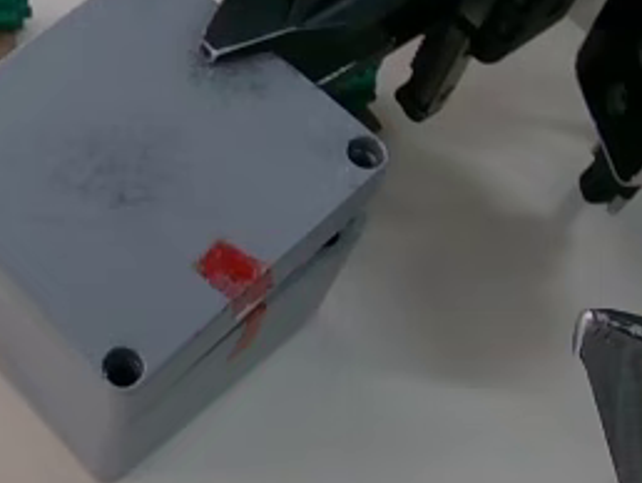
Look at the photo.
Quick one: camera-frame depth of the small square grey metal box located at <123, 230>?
7.3 inches
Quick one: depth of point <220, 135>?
7.9 inches
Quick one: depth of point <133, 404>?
7.0 inches
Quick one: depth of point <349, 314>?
10.0 inches
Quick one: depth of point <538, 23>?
9.5 inches
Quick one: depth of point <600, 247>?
11.2 inches
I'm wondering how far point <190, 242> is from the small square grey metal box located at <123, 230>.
0.5 inches
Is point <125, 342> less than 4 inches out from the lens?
nope
